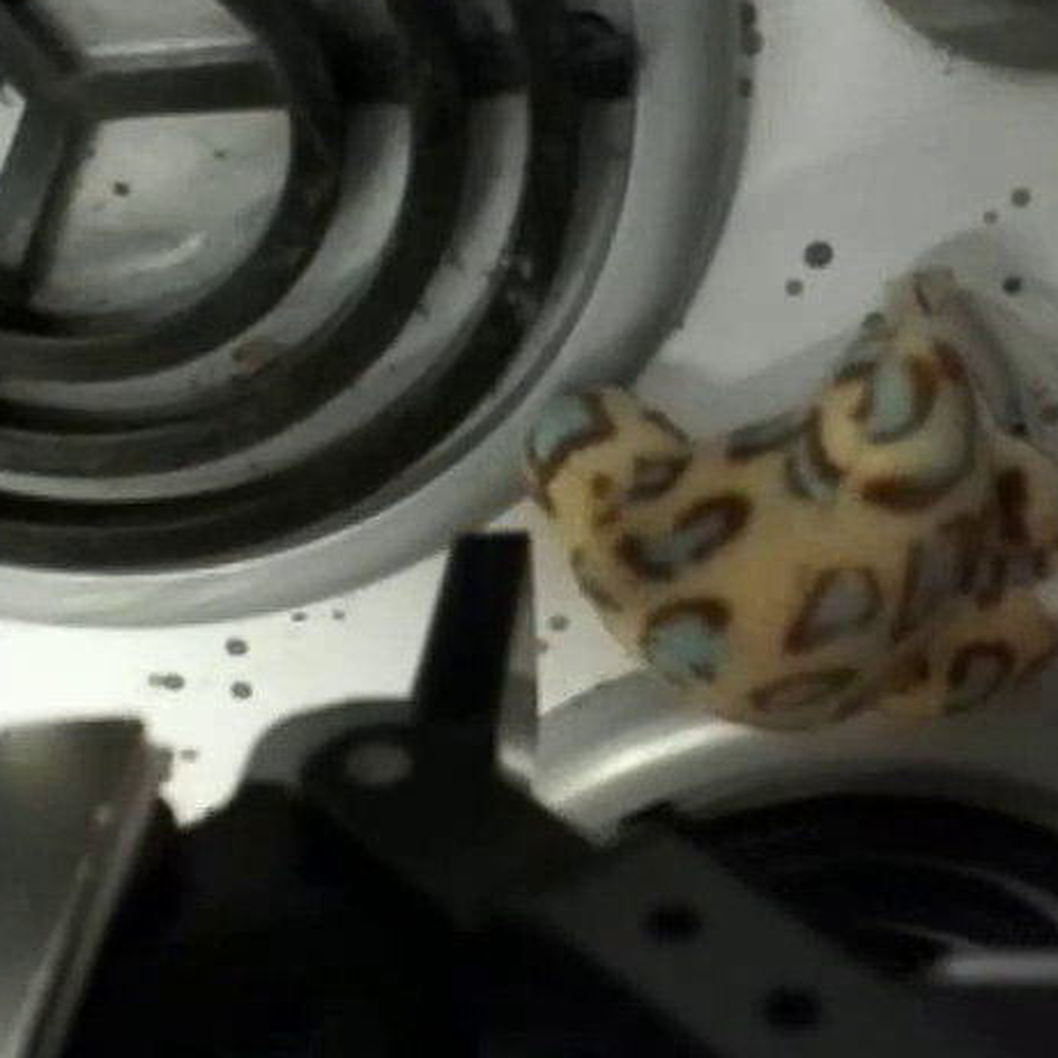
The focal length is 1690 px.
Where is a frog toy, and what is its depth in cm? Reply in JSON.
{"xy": [829, 560], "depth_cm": 15.6}
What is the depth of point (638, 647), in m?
0.17
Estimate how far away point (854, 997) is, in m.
0.08
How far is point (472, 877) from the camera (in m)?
0.10
